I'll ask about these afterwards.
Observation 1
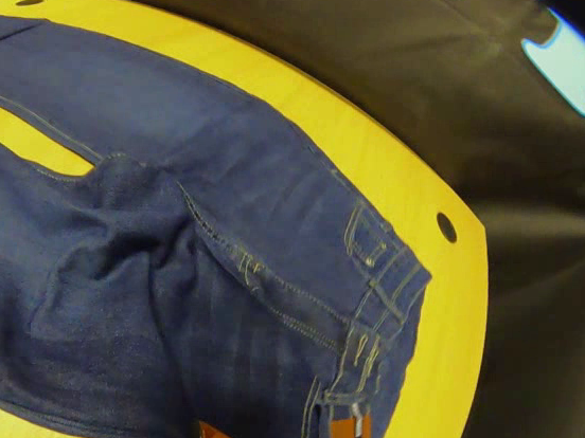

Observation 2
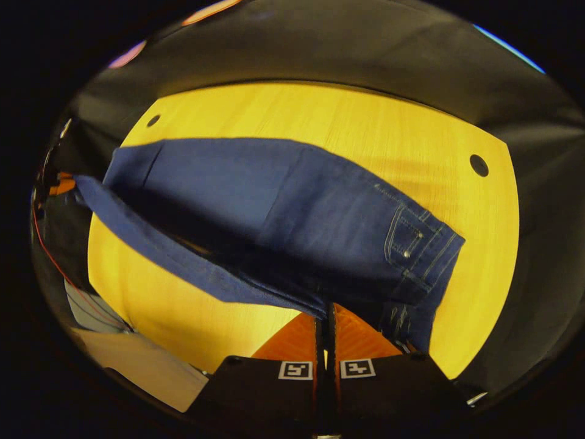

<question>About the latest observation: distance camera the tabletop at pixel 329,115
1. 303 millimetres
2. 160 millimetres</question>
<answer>1. 303 millimetres</answer>
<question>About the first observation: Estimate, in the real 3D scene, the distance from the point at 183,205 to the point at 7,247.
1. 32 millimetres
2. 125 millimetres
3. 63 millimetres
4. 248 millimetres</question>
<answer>2. 125 millimetres</answer>
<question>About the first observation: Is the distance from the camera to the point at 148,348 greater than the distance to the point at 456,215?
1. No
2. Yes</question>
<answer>1. No</answer>
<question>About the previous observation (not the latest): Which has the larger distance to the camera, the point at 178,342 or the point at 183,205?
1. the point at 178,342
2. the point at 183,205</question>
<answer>2. the point at 183,205</answer>
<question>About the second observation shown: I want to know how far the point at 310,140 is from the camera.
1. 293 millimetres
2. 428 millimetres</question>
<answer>1. 293 millimetres</answer>
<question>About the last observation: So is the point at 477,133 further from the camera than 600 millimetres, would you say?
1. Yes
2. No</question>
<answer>2. No</answer>
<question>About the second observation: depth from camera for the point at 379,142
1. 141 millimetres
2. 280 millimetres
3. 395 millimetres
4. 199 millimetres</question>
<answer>2. 280 millimetres</answer>
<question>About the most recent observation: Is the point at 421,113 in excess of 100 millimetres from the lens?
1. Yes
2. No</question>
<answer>1. Yes</answer>
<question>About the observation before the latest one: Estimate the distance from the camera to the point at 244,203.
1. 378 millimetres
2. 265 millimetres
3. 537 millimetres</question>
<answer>2. 265 millimetres</answer>
